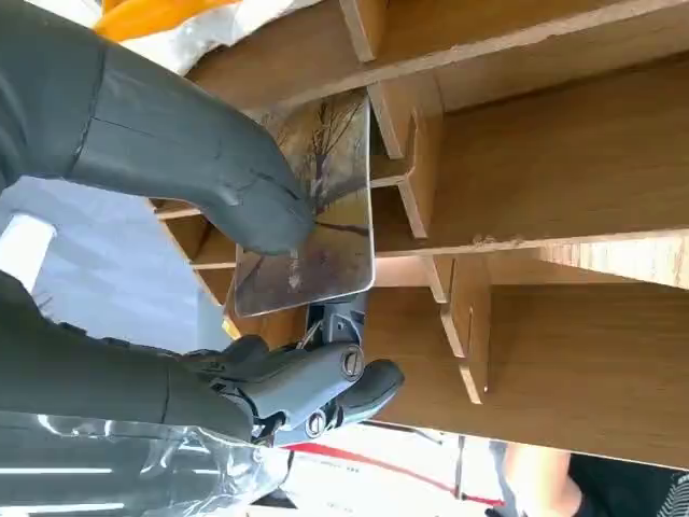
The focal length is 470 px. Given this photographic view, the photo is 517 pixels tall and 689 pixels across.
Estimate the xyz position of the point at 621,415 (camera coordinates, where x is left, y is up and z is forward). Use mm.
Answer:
(-100, -57, 176)

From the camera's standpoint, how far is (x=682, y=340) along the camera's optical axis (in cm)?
18.0

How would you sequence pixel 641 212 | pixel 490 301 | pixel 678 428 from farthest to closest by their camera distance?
1. pixel 490 301
2. pixel 678 428
3. pixel 641 212

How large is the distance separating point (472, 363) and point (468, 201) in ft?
0.227

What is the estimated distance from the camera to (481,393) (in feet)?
0.650

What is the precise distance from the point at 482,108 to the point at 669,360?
0.375ft

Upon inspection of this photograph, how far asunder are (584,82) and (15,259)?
291.4 cm

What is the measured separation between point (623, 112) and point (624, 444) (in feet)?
0.371

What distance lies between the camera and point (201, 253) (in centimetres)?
19.2

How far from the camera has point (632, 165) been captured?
139mm

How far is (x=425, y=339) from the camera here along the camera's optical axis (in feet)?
0.743

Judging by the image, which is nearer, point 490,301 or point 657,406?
point 657,406

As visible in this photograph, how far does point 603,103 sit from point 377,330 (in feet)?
0.455

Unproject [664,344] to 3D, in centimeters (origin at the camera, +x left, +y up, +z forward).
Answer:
(-11.8, -3.2, 18.2)

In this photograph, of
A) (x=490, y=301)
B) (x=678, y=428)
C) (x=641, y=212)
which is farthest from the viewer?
(x=490, y=301)

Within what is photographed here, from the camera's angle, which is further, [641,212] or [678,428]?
[678,428]

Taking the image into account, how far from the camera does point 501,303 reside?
8.62 inches

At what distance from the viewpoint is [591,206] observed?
139 mm

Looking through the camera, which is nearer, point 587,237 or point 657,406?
point 587,237

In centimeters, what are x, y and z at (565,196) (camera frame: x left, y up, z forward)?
(-6.5, 1.8, 14.4)

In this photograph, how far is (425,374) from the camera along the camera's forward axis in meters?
0.218

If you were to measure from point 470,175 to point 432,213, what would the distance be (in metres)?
0.019

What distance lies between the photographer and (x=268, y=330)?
0.234 m
